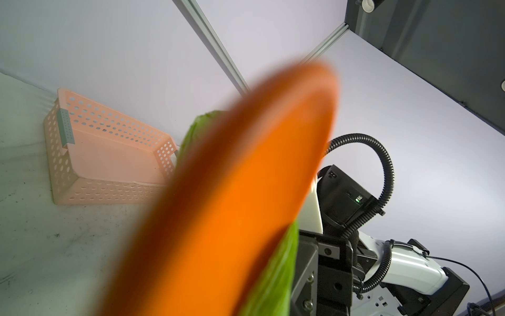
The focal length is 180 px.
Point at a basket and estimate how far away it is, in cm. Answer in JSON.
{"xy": [111, 157], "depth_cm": 44.5}
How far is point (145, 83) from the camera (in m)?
0.551
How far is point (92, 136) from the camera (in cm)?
43.6
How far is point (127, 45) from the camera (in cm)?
45.7
